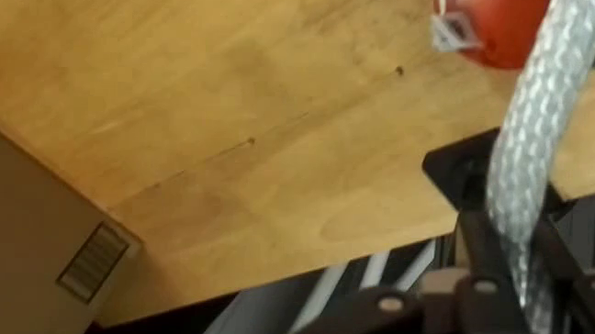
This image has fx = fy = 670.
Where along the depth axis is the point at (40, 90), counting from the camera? 0.605 metres
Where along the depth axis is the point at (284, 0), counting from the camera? 0.443 metres
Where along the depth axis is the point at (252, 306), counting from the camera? 1.500 metres
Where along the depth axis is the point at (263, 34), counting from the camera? 0.470 metres
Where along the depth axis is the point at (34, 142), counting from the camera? 0.666 metres
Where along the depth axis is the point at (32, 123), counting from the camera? 0.645 metres
